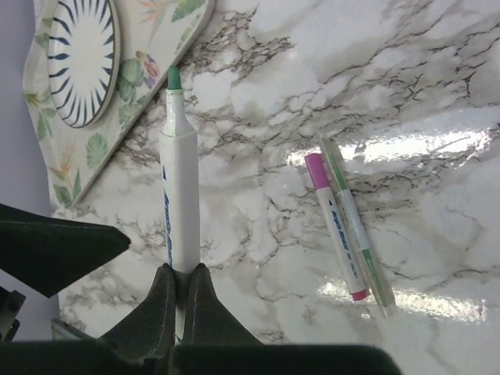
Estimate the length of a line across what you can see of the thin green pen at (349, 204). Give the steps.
Physical size: about 14.5 cm
Edges: (325, 137), (390, 312)
Size in pixels = sqrt((390 - 325)^2 + (312 - 137)^2) = 187 px
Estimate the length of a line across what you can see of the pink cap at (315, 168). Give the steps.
Physical size: about 2.9 cm
Edges: (311, 154), (322, 187)
Size in pixels = sqrt((322 - 311)^2 + (187 - 154)^2) = 35 px
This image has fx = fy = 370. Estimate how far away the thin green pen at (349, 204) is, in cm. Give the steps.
Distance = focal length * physical size / size in pixels = 370 * 14.5 / 187 = 28.7 cm
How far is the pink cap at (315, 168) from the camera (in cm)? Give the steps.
Distance = focal length * physical size / size in pixels = 370 * 2.9 / 35 = 30.7 cm
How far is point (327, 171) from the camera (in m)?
0.300
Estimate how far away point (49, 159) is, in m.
0.678
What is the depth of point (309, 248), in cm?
32.2
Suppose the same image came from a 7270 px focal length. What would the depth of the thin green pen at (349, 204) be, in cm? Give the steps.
Distance = focal length * physical size / size in pixels = 7270 * 14.5 / 187 = 563.7 cm
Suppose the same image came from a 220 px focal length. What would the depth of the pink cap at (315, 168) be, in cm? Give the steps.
Distance = focal length * physical size / size in pixels = 220 * 2.9 / 35 = 18.2 cm
